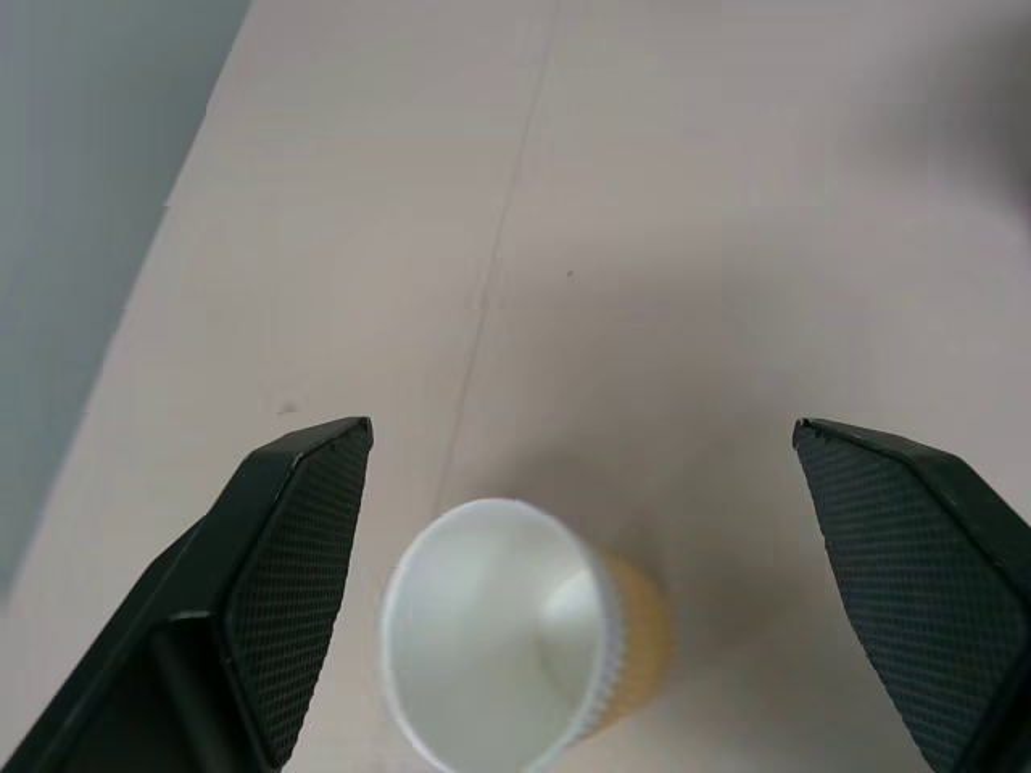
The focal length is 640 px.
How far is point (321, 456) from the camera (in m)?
0.079
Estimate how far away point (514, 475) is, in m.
0.300
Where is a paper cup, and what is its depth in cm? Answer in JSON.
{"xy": [524, 636], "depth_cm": 24.8}
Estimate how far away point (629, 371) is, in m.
0.284
